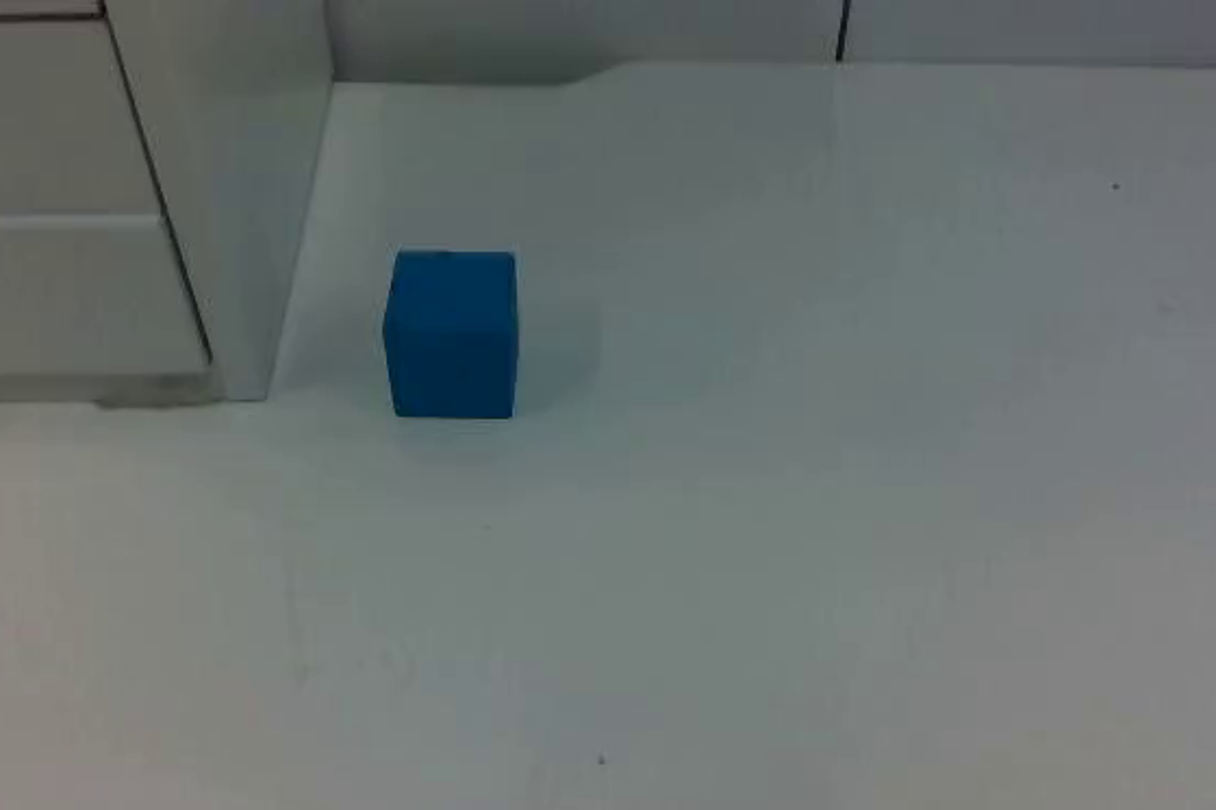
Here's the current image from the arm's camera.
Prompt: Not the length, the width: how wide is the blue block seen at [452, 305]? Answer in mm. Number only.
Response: 53

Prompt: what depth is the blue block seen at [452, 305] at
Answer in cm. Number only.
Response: 52.6

